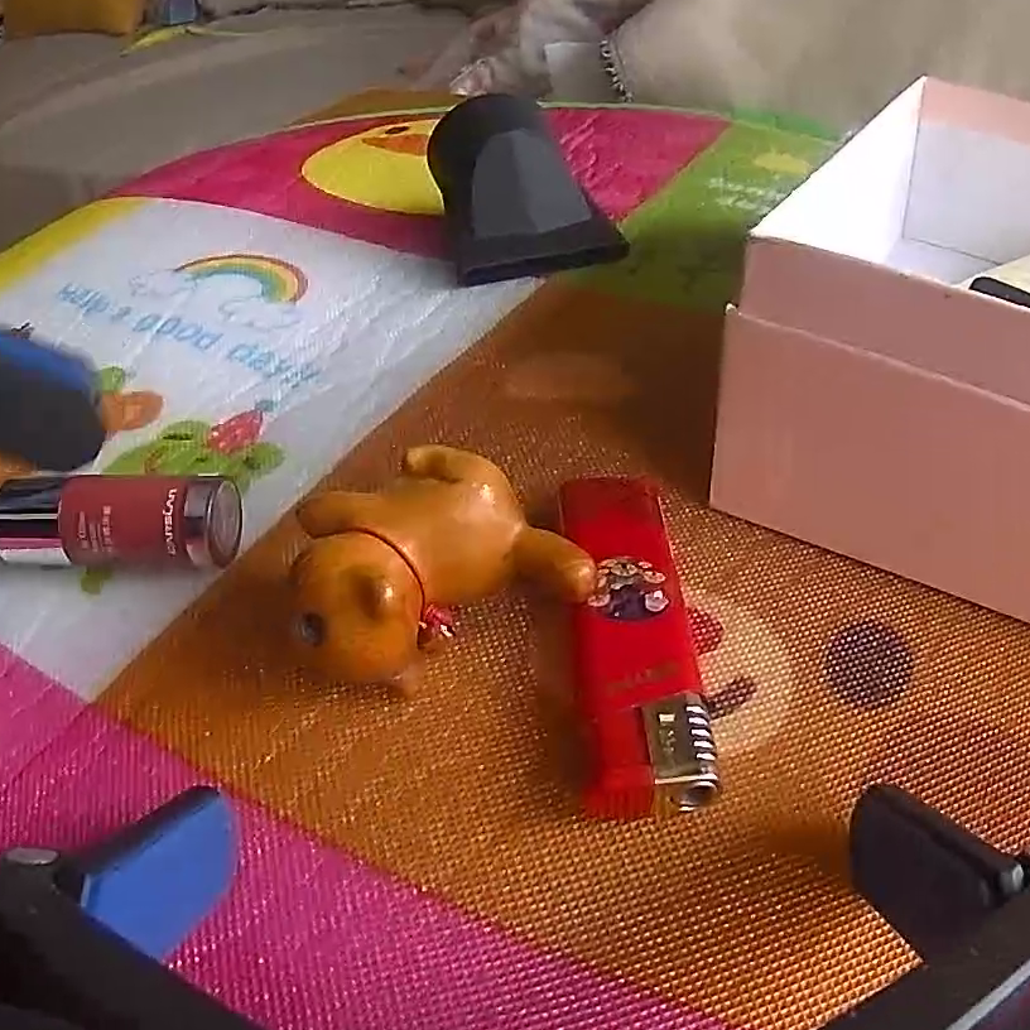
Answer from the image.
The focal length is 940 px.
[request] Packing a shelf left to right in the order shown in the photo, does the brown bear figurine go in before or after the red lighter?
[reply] before
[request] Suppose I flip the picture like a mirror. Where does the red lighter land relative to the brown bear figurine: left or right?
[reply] left
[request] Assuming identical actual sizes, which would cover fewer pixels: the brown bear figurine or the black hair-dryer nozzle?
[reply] the black hair-dryer nozzle
